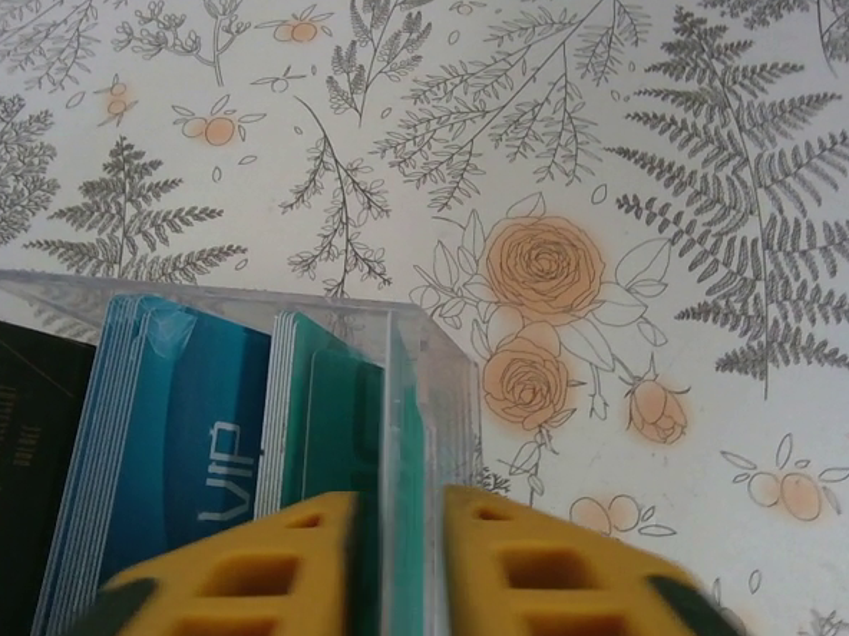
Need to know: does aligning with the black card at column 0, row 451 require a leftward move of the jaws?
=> yes
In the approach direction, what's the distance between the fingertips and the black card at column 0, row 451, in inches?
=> around 0.5 in
